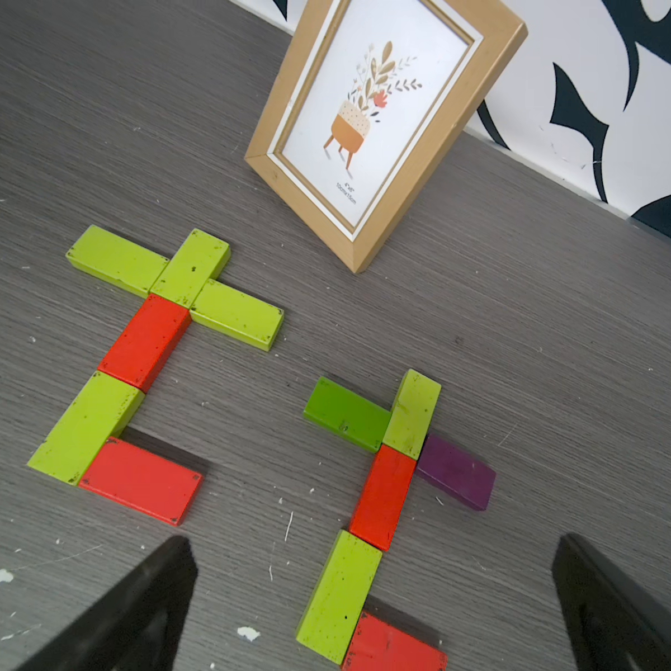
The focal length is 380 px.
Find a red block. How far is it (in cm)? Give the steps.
Location: (141, 481)
Opposite edges: (94, 460), (191, 501)
Size in the image = √((191 − 94)² + (501 − 460)²) = 105 px
Physical size ≈ 6.1 cm
Distance from the camera = focal length × physical size / size in the image = 380 × 6.1 / 105 = 22.1 cm
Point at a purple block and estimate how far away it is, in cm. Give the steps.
Location: (447, 467)
Opposite edges: (421, 451), (491, 493)
Size in the image = √((491 − 421)² + (493 − 451)²) = 82 px
Physical size ≈ 5.9 cm
Distance from the camera = focal length × physical size / size in the image = 380 × 5.9 / 82 = 27.3 cm
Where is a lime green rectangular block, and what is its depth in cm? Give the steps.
Location: (331, 613)
Opposite edges: (316, 586), (362, 607)
Size in the image = √((362 − 316)² + (607 − 586)²) = 51 px
Physical size ≈ 3.0 cm
Distance from the camera = focal length × physical size / size in the image = 380 × 3.0 / 51 = 22.4 cm
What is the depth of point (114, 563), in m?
0.220
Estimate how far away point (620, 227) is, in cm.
45.2
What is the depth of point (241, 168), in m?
0.348
